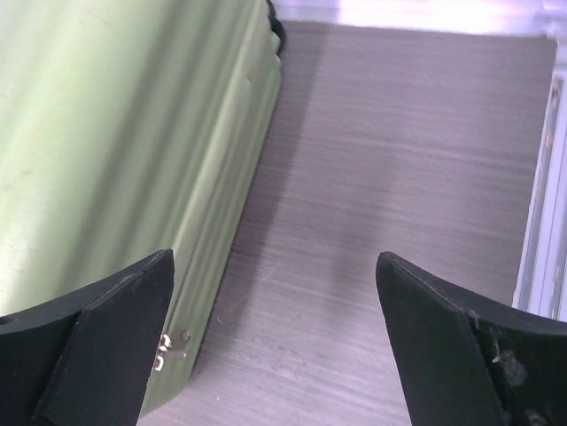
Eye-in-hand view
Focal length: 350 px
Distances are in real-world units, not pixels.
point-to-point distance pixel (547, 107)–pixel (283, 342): 0.36 metres.
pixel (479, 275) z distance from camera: 0.34 metres.
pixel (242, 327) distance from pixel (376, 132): 0.26 metres.
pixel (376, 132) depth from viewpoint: 0.39 metres.
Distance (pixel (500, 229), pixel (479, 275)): 0.05 metres.
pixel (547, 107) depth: 0.35 metres.
